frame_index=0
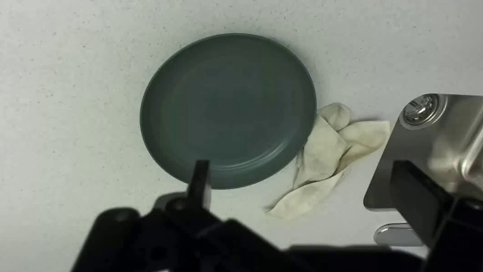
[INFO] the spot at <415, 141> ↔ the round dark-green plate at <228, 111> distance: 54.0 cm
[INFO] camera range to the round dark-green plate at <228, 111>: 49.7 cm
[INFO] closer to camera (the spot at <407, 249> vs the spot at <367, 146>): the spot at <367, 146>
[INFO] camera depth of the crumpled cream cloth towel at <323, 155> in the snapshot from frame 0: 51.8 cm
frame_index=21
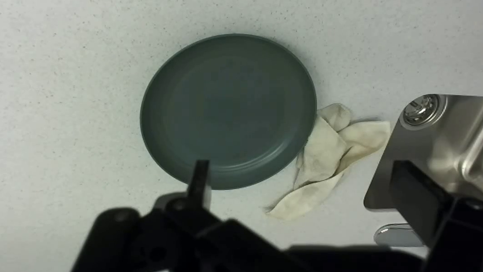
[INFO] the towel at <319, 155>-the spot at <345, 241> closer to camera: the towel at <319, 155>
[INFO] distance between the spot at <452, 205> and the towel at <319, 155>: 40.0 cm
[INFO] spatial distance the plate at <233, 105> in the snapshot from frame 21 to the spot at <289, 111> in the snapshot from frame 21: 8.8 cm
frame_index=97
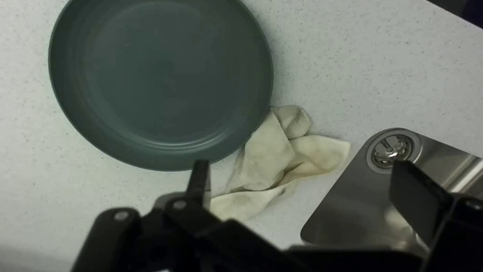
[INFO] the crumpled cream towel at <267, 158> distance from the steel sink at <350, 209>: 34.4 cm
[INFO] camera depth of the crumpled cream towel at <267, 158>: 42.8 cm
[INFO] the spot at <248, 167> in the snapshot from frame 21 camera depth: 55.1 cm
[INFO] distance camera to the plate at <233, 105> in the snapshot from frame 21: 49.2 cm
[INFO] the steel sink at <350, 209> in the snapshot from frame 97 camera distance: 68.9 cm
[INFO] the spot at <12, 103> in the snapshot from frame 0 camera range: 43.7 cm
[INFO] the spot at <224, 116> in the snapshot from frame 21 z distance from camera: 50.0 cm
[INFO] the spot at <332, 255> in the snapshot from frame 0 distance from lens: 9.5 cm
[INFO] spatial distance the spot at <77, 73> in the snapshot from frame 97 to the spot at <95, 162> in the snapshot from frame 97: 14.0 cm
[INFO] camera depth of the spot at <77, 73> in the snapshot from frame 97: 38.9 cm
